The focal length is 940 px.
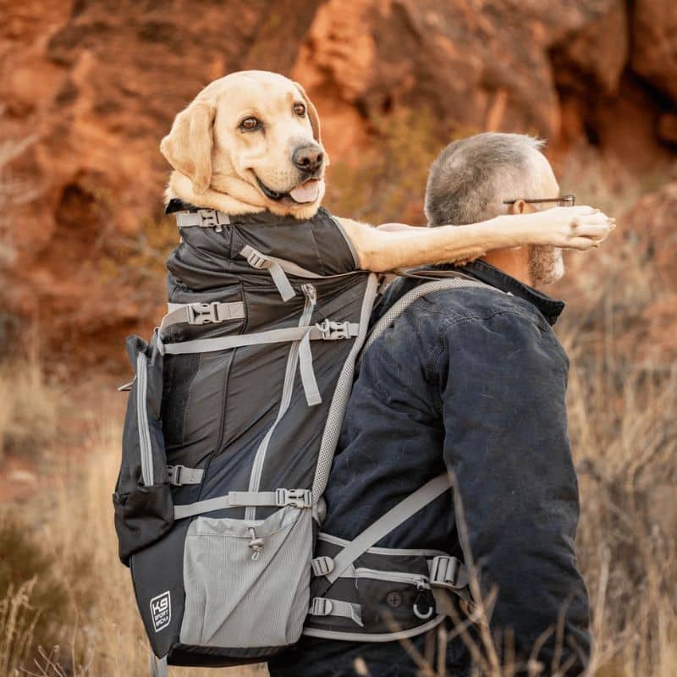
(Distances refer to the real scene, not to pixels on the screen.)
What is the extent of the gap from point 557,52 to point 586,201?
2.15 metres

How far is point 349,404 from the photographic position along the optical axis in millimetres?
2217

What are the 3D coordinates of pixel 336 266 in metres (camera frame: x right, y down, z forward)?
(-0.01, -0.18, 2.36)

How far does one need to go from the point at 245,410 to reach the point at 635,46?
11112 mm

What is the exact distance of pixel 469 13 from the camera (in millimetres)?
9344

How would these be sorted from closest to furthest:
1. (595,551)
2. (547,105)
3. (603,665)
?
1. (603,665)
2. (595,551)
3. (547,105)

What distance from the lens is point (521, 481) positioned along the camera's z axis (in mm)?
1919

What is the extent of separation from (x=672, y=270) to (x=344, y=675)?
5.02 metres

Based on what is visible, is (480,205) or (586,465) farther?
(586,465)

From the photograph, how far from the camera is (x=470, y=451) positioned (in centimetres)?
195

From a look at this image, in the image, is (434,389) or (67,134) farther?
(67,134)

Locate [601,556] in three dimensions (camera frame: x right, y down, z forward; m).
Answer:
(1.08, 0.89, 3.85)

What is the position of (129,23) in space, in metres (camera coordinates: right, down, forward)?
(-1.72, -2.58, 7.69)

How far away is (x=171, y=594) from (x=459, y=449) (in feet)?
2.33

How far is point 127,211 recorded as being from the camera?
7773 mm

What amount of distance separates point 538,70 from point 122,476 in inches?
352

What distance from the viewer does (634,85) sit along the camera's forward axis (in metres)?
12.5

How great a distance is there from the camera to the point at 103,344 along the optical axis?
8.20m

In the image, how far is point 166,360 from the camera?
237 cm

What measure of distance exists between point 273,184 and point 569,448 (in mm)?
1151

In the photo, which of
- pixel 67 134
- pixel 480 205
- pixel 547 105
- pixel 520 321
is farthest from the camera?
pixel 547 105

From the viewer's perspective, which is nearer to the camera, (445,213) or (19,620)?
(445,213)

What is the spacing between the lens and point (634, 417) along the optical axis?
466cm
